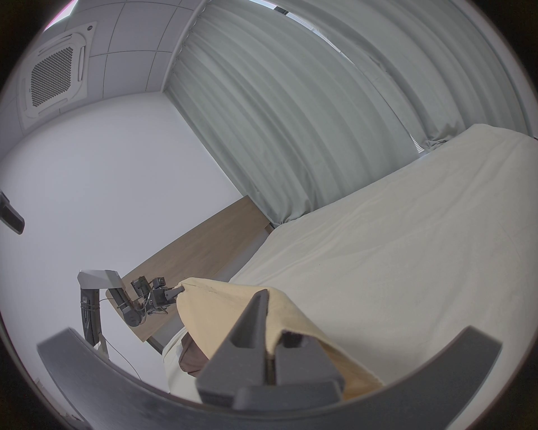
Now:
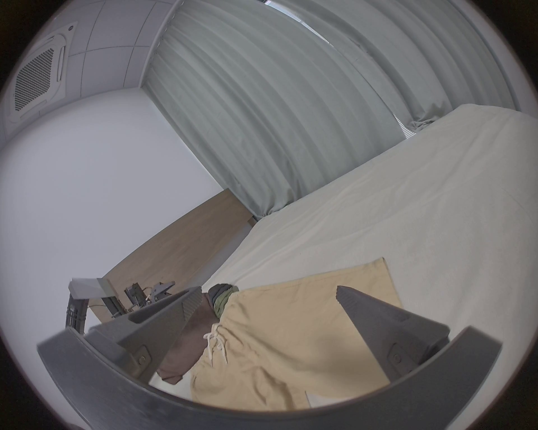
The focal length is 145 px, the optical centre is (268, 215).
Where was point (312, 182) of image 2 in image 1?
[329, 194]
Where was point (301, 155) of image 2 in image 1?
[320, 169]
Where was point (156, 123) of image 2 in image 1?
[179, 129]
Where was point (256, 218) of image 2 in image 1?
[273, 226]
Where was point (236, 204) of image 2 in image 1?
[254, 211]
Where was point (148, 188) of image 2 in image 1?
[172, 192]
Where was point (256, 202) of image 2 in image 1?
[274, 210]
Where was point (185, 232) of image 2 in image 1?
[207, 236]
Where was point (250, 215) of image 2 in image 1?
[267, 222]
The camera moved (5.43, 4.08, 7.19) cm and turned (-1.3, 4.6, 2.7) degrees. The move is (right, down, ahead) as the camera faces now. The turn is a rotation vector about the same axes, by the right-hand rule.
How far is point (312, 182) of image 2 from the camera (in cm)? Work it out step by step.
Match in image 1: (329, 194)
Lens distortion: small
Without the rotation = (329, 194) rotated by (1.3, -4.6, -2.7) degrees = (315, 189)
Disparity in y = 189 - 182 = 7 px, too small to triangulate
Depth by eye ≈ 108.1 cm
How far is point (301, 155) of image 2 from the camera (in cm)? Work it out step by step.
Match in image 1: (320, 169)
Lens distortion: small
Without the rotation = (320, 169) rotated by (1.3, -4.6, -2.7) degrees = (305, 164)
Disparity in y = 164 - 155 = 9 px, too small to triangulate
Depth by eye ≈ 101.1 cm
